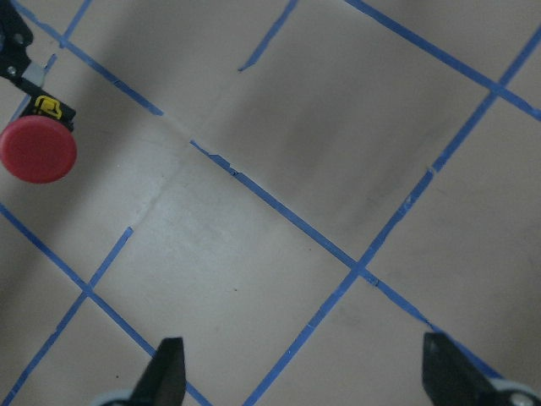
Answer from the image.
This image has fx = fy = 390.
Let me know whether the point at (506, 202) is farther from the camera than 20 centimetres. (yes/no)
yes
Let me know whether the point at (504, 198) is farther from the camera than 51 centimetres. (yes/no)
no
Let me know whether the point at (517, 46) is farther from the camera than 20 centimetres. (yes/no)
yes
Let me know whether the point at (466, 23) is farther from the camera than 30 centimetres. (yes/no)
yes
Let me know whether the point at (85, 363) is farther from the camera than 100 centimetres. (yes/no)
no
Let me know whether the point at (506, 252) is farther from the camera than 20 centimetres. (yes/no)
yes
